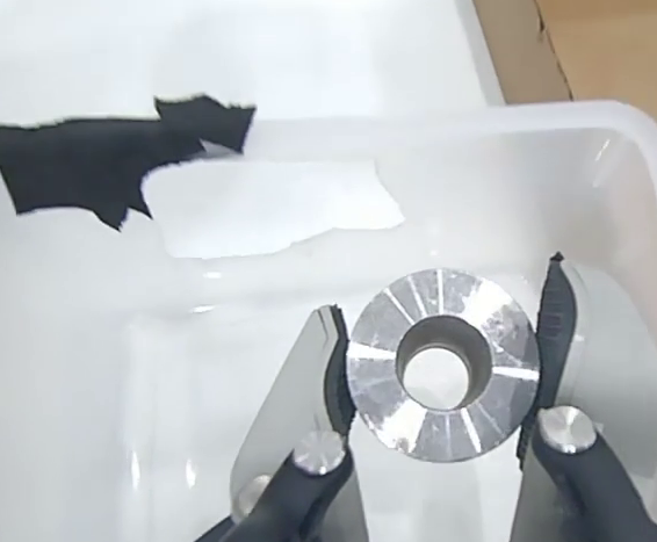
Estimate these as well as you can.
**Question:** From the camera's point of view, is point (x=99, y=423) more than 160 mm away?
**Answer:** Yes

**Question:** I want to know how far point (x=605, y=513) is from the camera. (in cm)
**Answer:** That's 6.9 cm.

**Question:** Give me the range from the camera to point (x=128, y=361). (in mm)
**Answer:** Point (x=128, y=361) sits about 233 mm away.

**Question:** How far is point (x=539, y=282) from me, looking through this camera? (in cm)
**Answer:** That's 22.1 cm.

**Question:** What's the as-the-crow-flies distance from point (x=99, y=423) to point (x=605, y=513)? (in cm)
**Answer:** I get 19.7 cm.

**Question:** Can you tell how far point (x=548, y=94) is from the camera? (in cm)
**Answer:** Approximately 20.5 cm.

